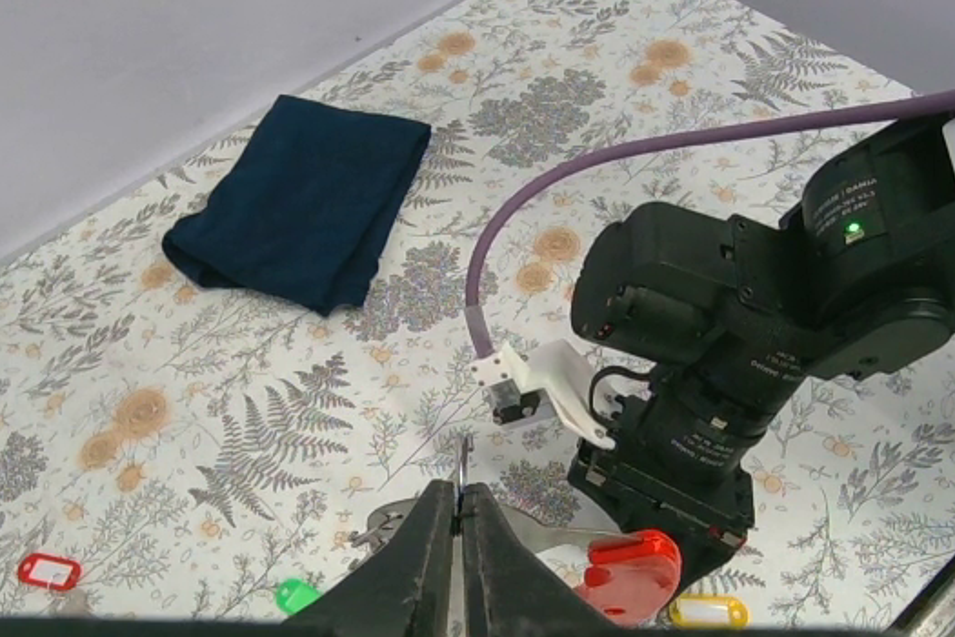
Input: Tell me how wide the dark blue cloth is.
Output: 15.1 cm
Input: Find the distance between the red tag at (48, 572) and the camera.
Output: 49.3 cm
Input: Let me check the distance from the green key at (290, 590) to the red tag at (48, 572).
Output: 17.7 cm
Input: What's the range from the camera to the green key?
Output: 47.3 cm
